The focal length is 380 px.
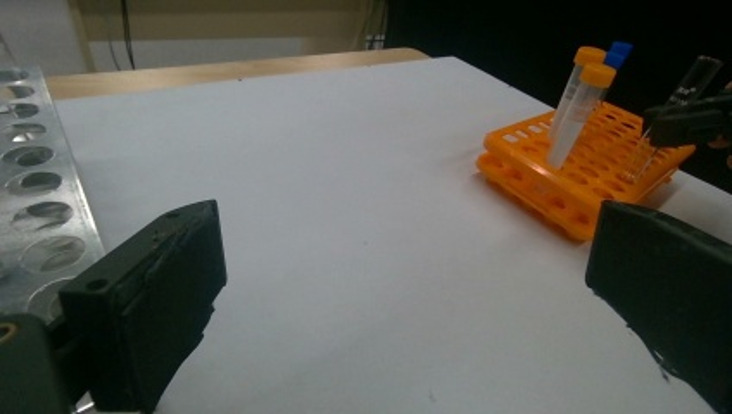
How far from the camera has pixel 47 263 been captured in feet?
0.45

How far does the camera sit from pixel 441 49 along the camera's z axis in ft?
4.74

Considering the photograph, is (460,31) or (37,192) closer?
(37,192)

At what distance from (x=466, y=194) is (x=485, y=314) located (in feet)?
0.43

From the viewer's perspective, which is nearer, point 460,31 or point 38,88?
point 38,88

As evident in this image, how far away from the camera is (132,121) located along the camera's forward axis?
0.34 meters

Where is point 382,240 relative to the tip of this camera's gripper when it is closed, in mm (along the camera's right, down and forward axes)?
(3, 23, 169)

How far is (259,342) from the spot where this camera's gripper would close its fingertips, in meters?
0.13

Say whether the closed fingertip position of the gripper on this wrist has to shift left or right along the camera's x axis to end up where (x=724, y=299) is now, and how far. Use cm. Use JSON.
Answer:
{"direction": "right", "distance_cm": 5.0}

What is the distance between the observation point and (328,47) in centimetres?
182.9

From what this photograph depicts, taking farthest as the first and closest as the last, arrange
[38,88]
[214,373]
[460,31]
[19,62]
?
[19,62] > [460,31] > [38,88] > [214,373]

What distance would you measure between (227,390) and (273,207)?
13.8 cm

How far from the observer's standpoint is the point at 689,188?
1.394 ft

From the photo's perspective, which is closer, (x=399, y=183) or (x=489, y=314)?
(x=489, y=314)

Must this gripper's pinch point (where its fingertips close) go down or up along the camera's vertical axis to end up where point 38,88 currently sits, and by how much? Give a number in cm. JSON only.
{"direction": "up", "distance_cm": 7.2}

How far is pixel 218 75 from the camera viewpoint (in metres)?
0.49

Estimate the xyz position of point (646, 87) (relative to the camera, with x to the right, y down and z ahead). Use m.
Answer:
(0.676, -0.289, 0.894)

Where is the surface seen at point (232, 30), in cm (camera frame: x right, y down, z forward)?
(-54.7, -72.5, 152.6)

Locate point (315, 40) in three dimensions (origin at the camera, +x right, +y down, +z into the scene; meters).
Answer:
(-0.240, -0.790, 1.769)

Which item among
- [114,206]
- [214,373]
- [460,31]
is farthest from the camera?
[460,31]

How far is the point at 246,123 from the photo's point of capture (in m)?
0.37

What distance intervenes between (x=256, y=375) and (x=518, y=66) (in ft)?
4.08

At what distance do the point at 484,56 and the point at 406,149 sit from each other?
3.544 ft

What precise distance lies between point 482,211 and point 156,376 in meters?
0.30

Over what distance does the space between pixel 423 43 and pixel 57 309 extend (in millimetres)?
1526

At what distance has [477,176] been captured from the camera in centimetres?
37.3

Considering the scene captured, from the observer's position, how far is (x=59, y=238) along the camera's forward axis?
14.5cm
